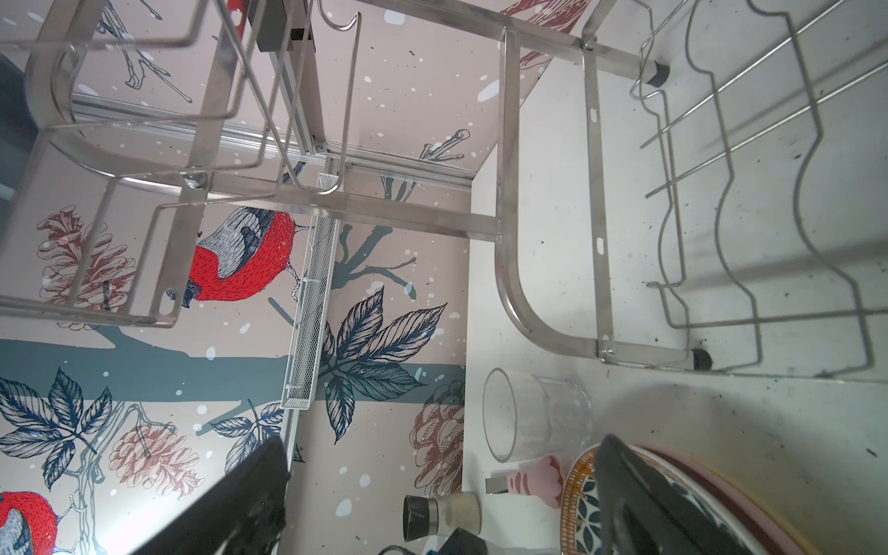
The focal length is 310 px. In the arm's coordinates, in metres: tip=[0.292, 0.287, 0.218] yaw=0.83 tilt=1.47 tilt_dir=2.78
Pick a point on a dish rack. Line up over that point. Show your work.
Dish rack: at (201, 183)
Where the gripper would land: (886, 479)
Offset right in the picture ≈ -0.022 m
Offset up in the picture ≈ 0.116 m
Picture right, in the arm's axes = (cos(yaw), sin(yaw)) = (cos(0.83), sin(0.83)) = (0.675, 0.738)
Picture up, in the arm's axes = (-sin(yaw), cos(yaw)) = (-0.738, 0.675)
Move = offset right · picture right + offset up · picture up = -0.022 · (0.675, 0.738) + 0.116 · (-0.738, 0.675) = (-0.100, 0.062) m
New position = tip + move = (0.292, 0.287) + (-0.100, 0.062) = (0.192, 0.349) m
Length of the move = √((-0.100)² + 0.062²) = 0.118 m
Lined up to begin with (within 0.02 m)? 0.118 ≥ 0.02, so no
